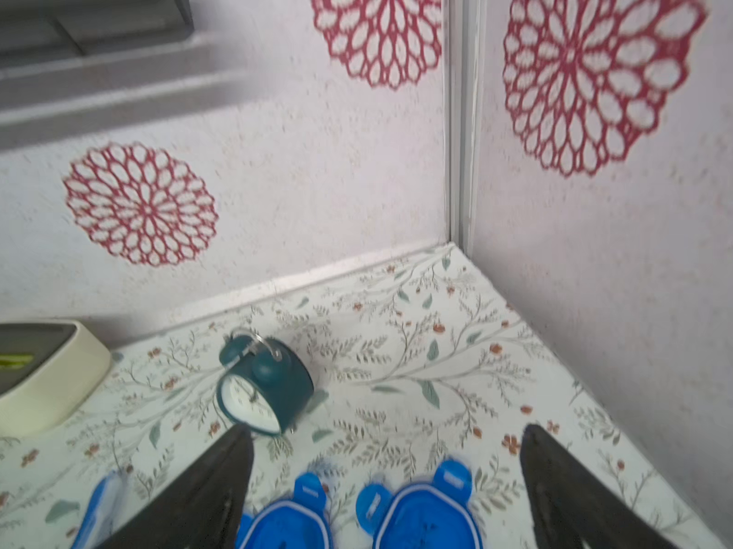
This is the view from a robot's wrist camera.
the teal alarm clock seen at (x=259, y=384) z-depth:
12.0 in
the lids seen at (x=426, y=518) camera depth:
10.5 in
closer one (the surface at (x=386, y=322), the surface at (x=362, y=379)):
The surface at (x=362, y=379)
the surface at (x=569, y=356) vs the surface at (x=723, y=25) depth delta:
8.2 in
